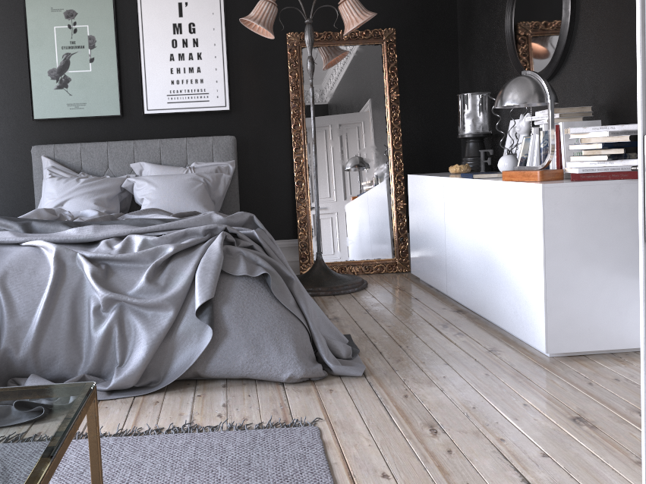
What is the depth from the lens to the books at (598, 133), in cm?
343.2
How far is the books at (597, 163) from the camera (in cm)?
344.4
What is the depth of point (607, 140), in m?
3.42
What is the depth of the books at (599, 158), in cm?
344.6
